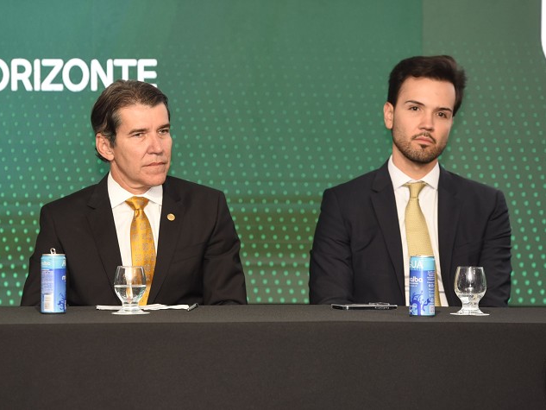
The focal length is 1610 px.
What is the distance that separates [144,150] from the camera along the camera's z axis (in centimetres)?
689

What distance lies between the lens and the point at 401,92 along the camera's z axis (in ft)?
26.6

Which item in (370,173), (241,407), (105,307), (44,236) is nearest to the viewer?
(241,407)

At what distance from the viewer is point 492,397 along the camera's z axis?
4.23 meters

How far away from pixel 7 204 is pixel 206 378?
5.01m

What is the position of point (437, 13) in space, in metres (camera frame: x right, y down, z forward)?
(0.92, -1.07, 9.04)

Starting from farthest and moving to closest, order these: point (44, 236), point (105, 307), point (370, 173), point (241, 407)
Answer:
point (370, 173) > point (44, 236) > point (105, 307) > point (241, 407)

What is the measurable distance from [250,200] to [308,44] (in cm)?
94

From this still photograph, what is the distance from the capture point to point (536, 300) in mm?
9114

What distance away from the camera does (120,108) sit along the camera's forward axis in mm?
6939

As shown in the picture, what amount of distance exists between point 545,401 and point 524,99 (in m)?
5.06

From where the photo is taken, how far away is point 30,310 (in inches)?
200

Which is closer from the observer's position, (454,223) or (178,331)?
(178,331)

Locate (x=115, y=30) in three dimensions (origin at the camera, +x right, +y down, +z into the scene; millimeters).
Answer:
(-880, -971, 8982)

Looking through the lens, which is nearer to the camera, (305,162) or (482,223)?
(482,223)

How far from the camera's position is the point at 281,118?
29.7ft

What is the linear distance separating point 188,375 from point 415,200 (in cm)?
348

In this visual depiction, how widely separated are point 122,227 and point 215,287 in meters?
0.49

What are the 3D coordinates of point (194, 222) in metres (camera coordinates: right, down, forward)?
(-0.33, 0.07, 6.79)

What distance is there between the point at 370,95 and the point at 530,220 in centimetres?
115

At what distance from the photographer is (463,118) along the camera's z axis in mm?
9098

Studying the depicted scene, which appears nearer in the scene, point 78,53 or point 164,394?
point 164,394

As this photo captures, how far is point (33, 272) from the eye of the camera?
6449 mm
